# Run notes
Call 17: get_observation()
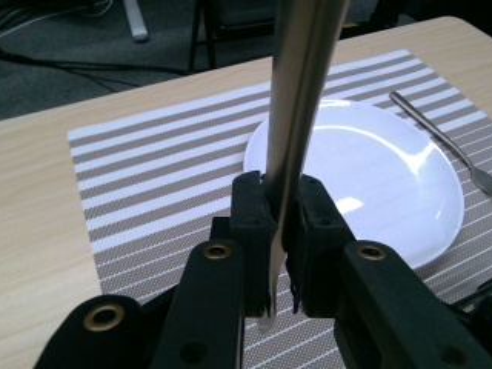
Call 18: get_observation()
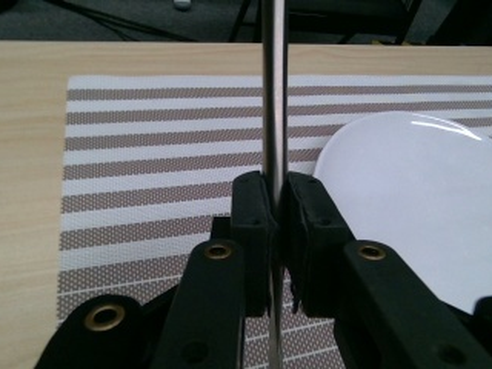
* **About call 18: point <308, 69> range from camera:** 302 mm
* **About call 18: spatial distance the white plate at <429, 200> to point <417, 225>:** 26 mm
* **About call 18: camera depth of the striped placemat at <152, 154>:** 220 mm
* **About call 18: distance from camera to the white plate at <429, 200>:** 231 mm
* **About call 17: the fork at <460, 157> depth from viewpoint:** 345 mm
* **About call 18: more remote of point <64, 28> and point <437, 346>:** point <64, 28>
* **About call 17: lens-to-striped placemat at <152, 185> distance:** 313 mm
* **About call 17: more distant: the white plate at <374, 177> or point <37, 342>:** the white plate at <374, 177>
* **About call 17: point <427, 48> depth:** 471 mm
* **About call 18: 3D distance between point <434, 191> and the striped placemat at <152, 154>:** 198 mm
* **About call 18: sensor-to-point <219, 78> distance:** 274 mm
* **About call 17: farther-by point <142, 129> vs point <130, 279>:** 95 mm
